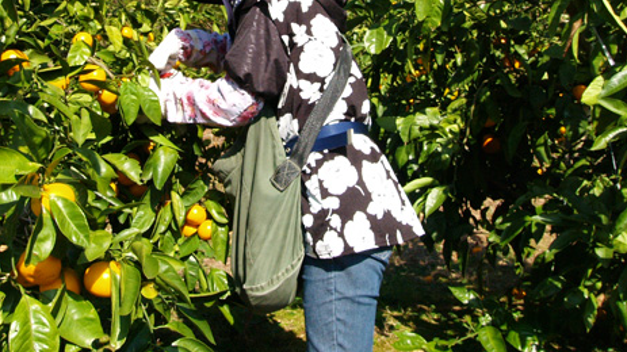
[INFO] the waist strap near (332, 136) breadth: 0.05 meters
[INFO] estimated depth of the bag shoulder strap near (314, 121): 1.61 meters
